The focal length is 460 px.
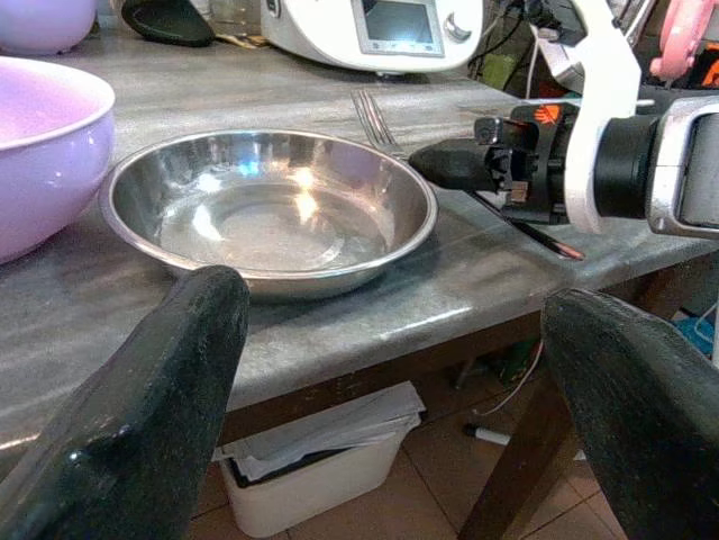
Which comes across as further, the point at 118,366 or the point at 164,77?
the point at 164,77

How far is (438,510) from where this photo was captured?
2.771 ft

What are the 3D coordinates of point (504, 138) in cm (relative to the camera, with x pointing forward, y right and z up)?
(22.5, 6.9, 6.4)

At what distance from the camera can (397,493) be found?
861 millimetres

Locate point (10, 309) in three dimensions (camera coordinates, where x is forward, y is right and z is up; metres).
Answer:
(0.177, -0.138, -0.016)

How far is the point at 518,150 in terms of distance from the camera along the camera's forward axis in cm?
22.8

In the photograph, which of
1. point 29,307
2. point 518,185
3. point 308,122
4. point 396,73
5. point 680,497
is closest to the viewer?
point 680,497

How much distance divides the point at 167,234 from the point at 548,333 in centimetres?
18.4

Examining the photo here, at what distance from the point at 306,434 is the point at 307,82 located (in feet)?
1.484

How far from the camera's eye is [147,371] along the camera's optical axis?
0.062 m

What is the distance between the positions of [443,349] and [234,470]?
1.621 feet

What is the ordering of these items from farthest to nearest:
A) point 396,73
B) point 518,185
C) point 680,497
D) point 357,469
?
point 357,469
point 396,73
point 518,185
point 680,497

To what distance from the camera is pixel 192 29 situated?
1.905 ft

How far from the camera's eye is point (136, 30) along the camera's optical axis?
566mm

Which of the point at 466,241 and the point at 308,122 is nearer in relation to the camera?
the point at 466,241

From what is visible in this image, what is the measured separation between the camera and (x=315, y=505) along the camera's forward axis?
780 millimetres

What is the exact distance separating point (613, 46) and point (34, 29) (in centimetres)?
50.2

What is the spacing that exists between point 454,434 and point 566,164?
878 millimetres

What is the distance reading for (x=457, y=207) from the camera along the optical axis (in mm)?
276

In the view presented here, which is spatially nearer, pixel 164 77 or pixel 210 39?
pixel 164 77

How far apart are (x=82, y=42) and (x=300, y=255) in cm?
48.4

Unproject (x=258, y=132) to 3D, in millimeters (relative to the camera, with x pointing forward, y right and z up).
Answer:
(266, -61, 80)

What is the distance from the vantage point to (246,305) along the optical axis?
10.1cm
